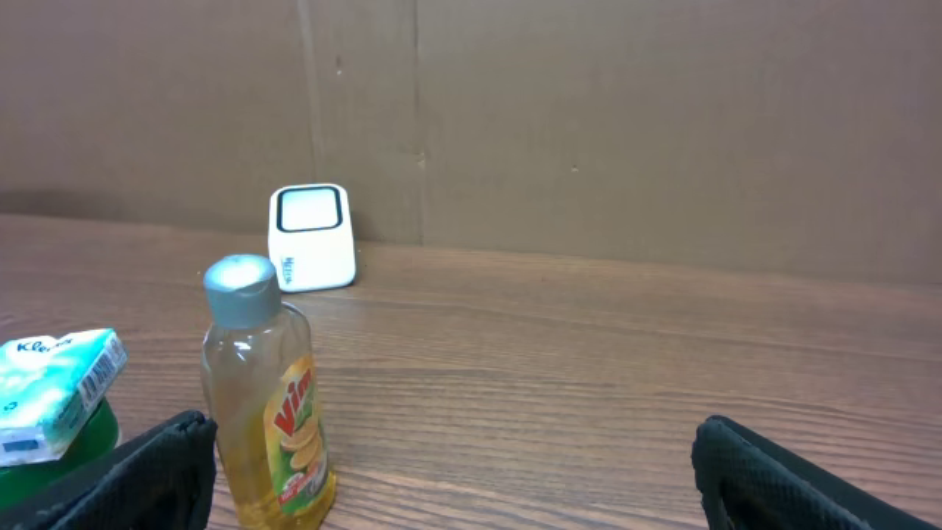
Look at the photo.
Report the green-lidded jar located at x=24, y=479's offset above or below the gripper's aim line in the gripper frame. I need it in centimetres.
Down by 11.1 centimetres.
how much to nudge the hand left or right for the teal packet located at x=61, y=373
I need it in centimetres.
Left by 19.8 centimetres.
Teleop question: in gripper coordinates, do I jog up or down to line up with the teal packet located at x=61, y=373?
Down.
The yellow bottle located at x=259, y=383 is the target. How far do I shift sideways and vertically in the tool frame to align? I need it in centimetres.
Left by 9.8 centimetres and down by 7.4 centimetres.
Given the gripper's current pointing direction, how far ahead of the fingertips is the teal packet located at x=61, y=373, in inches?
About 4.5 inches.
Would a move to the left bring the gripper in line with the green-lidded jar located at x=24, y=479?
Yes.
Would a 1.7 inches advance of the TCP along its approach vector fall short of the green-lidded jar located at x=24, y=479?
Yes.
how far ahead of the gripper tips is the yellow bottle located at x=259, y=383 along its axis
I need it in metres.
About 0.108 metres.
